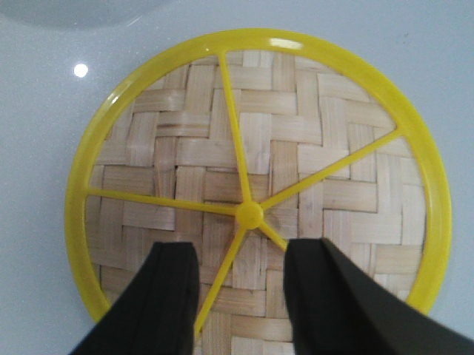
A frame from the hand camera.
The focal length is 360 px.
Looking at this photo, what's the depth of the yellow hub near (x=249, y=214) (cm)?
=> Looks like 18.6 cm.
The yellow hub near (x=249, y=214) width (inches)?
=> Close to 0.6 in.
